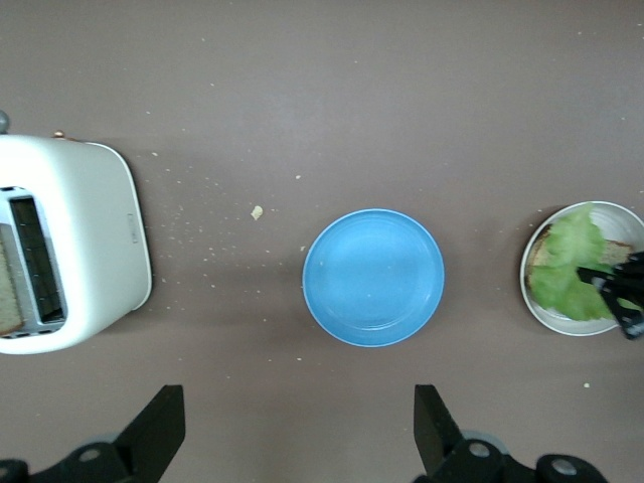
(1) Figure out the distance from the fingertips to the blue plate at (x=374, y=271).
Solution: 40.7 cm from the fingertips.
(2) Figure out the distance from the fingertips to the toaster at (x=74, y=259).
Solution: 33.2 cm from the fingertips.
